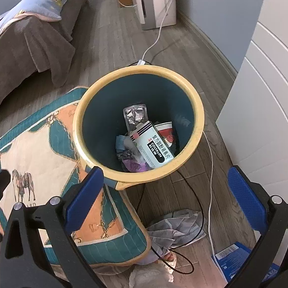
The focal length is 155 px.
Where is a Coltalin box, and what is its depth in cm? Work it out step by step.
Location: (154, 147)
Edges: (139, 152), (161, 138)
Apparent span = sqrt((161 - 139)^2 + (152 - 138)^2) = 26 px
True span: about 7.3 cm
Distance = focal length * true span / apparent span = 155 * 7.3 / 26 = 43.5 cm
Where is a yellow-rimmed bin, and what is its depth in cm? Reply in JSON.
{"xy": [200, 112], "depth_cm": 28.0}
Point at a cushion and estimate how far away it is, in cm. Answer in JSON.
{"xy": [42, 142], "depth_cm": 30.7}
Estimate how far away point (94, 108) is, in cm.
32.9
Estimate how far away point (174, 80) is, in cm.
32.8
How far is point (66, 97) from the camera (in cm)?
35.1
